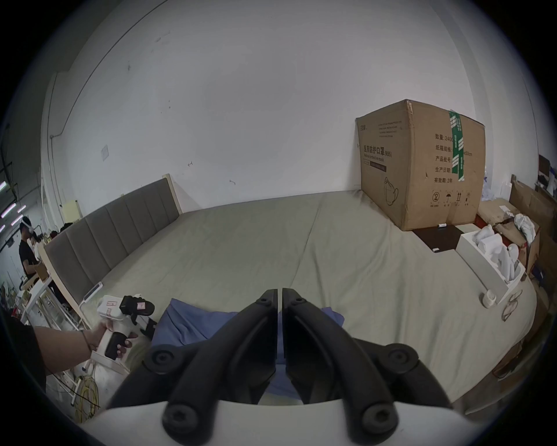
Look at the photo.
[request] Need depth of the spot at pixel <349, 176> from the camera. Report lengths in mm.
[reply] Roughly 1046 millimetres.
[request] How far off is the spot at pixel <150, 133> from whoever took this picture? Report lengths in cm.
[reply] Its depth is about 104.2 centimetres.
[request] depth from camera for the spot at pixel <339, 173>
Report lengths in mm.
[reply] Roughly 1049 millimetres.
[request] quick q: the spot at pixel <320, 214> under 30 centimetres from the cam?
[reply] No
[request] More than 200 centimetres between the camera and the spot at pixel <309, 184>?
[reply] No
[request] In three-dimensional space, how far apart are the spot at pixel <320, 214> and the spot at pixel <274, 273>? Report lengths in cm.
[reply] Best guess: 43.2 centimetres.
